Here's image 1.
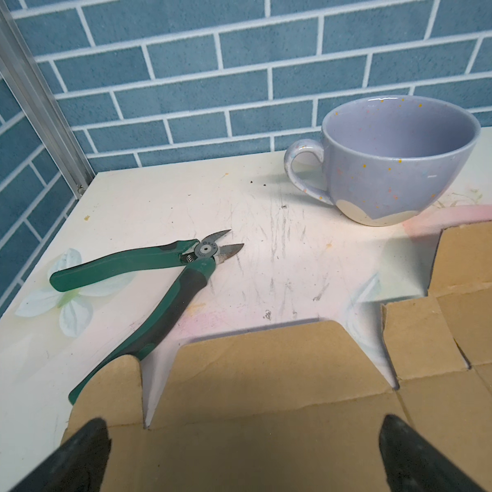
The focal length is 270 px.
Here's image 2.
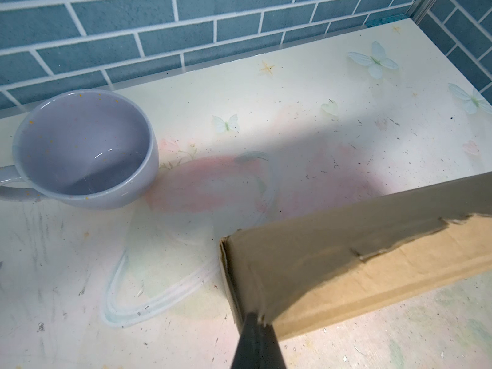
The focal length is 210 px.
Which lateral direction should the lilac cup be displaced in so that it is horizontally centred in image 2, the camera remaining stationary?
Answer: right
